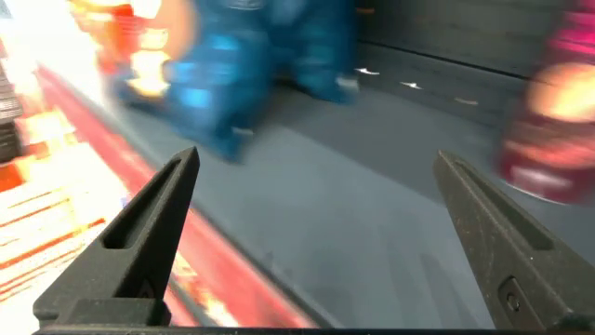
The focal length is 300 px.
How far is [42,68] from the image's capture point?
1.486 feet

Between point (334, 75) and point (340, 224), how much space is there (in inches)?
8.90

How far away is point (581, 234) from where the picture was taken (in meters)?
0.257

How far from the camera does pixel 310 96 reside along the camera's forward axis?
410 mm

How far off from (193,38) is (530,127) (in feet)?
1.021

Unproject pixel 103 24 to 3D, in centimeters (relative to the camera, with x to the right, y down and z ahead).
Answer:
(-25.4, -18.7, 39.7)

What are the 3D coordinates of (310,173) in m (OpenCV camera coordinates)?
(0.014, 0.006, 0.293)

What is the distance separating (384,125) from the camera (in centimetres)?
36.6

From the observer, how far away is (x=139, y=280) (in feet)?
0.245

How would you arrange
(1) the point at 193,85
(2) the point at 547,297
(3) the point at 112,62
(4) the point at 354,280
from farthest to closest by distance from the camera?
(3) the point at 112,62
(1) the point at 193,85
(4) the point at 354,280
(2) the point at 547,297

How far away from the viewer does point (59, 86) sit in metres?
0.421

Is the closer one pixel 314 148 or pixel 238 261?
pixel 238 261

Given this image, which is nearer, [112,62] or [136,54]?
[136,54]

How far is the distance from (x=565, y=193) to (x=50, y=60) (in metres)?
0.683

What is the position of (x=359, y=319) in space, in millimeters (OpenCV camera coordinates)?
(40, 97, 193)

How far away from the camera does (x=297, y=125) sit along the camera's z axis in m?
0.355

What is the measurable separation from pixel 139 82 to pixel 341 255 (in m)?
0.256

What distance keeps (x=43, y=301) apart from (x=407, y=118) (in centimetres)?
38.2

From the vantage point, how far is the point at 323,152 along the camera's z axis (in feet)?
1.049

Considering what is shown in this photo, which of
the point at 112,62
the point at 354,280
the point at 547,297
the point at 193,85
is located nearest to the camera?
the point at 547,297

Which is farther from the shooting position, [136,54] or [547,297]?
[136,54]

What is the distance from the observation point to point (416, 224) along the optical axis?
0.835ft

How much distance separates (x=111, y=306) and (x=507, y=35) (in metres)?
0.411
